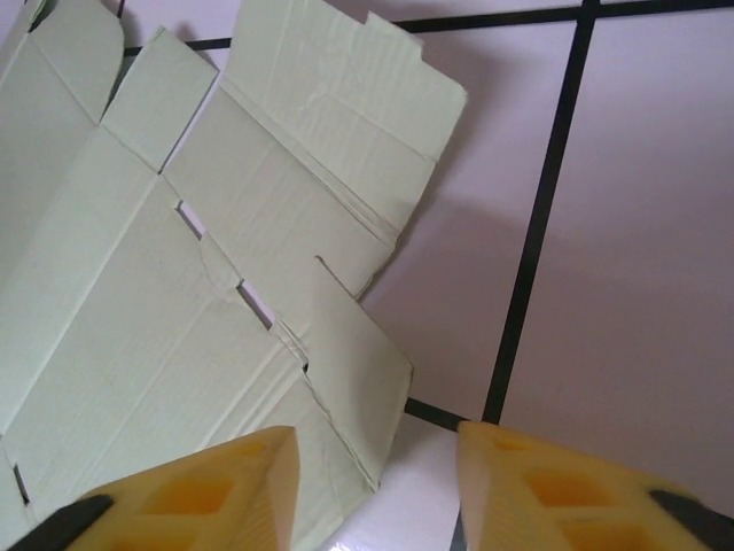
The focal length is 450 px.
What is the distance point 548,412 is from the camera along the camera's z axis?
0.10 metres

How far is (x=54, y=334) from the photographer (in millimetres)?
198

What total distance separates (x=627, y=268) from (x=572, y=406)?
0.103 feet

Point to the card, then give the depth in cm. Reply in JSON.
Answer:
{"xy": [172, 287], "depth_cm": 16.3}

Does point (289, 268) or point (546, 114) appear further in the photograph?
point (289, 268)

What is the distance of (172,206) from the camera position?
6.62 inches

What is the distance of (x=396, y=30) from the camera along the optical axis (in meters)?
0.13

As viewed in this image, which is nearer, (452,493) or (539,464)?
(539,464)

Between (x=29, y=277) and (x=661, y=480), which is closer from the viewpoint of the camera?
(x=661, y=480)

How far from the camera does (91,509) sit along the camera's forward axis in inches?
2.43

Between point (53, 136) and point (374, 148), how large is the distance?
184 millimetres

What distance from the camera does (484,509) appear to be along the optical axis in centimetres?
7.4

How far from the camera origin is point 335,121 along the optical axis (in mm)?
135

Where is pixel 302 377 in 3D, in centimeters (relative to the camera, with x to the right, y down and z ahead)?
(-1.9, 2.8, 13.0)

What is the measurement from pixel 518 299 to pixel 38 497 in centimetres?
21.2

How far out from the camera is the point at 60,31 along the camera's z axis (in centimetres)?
22.8

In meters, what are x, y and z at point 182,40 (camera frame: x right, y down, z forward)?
(-0.073, -0.095, 0.177)

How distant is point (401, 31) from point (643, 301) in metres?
0.09
